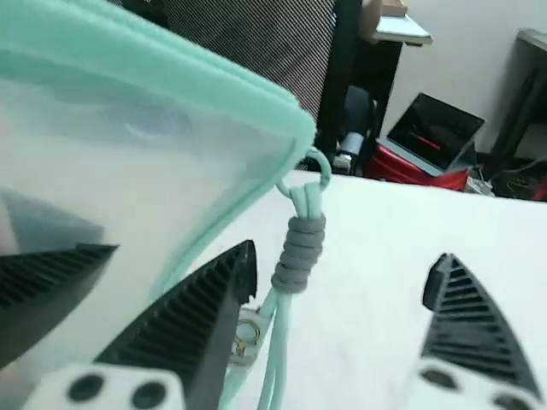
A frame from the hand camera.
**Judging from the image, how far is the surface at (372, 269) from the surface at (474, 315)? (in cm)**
26.4 centimetres

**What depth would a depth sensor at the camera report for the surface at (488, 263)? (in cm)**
37.5 centimetres

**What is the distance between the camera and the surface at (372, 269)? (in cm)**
35.0 centimetres

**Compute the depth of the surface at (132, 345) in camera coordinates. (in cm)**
8.8 centimetres

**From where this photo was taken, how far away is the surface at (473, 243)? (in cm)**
40.0 centimetres

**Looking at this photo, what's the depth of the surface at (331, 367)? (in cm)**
26.4 centimetres

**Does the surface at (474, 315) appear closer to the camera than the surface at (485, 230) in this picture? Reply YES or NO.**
YES

